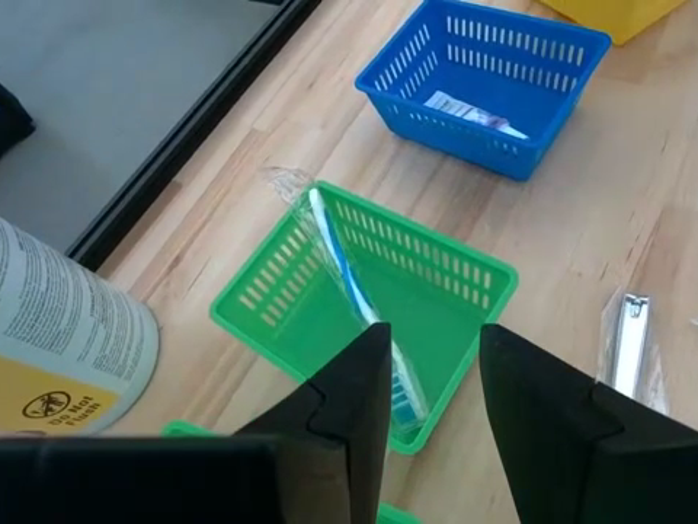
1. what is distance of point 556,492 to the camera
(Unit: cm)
6.5 centimeters.
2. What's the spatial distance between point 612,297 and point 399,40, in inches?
9.8 inches.
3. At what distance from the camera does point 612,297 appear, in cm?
28.0 centimeters.
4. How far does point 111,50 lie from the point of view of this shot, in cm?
224.4 centimeters.
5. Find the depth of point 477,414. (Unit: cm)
27.2 centimeters.
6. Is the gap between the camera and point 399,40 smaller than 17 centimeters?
No.
